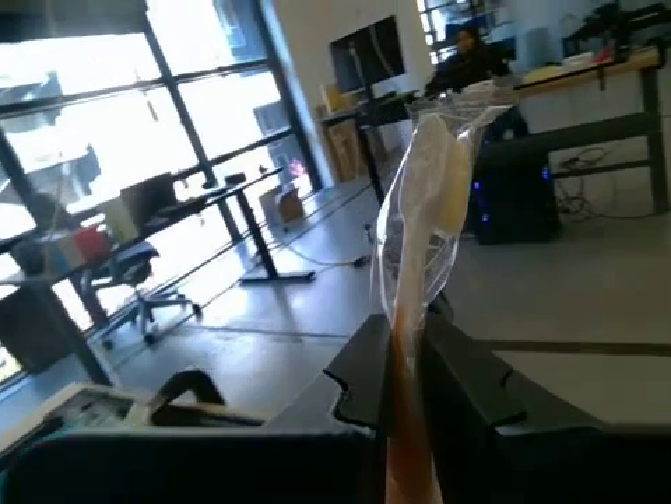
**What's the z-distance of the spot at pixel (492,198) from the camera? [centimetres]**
268.2cm

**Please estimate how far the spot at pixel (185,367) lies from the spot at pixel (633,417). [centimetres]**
217.0cm

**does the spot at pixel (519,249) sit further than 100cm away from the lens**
yep

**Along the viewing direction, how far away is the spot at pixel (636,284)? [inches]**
75.0in

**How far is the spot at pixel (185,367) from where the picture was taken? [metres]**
2.595m

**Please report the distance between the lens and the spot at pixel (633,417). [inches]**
51.8in

